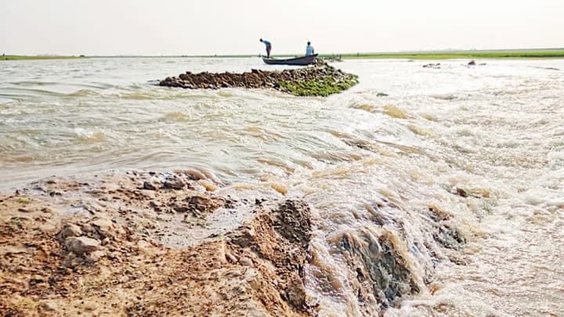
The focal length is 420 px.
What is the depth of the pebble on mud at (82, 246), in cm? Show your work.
Endpoints: (64, 245), (100, 244)
Actual span ≈ 28.0 cm
Apparent span = √((100 - 64)² + (245 - 244)²) = 36 px
Distance = focal length · actual span / apparent span = 420 · 28.0 / 36 = 326.7 cm
